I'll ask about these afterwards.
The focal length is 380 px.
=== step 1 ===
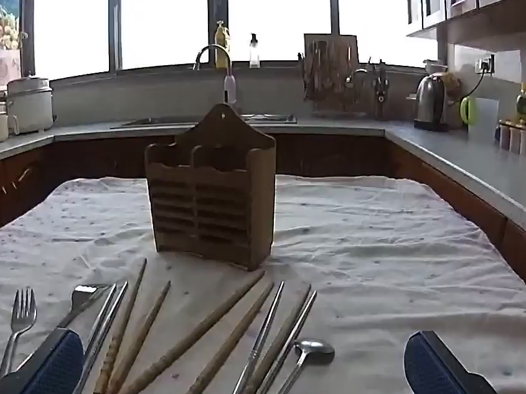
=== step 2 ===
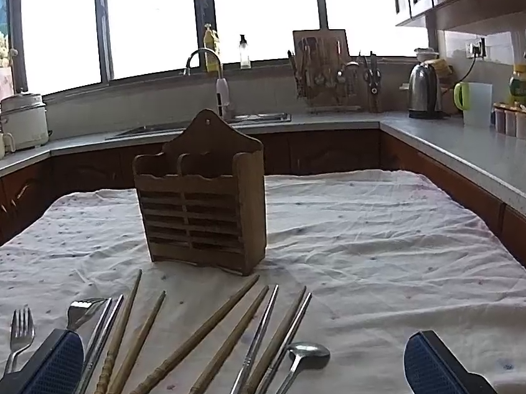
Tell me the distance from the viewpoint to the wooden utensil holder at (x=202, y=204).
43.8 centimetres
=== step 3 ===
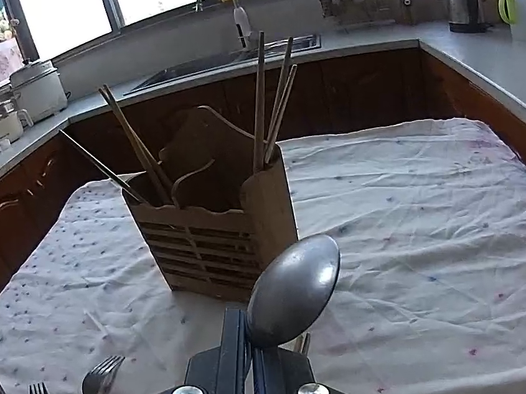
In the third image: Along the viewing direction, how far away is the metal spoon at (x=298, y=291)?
10.1 centimetres
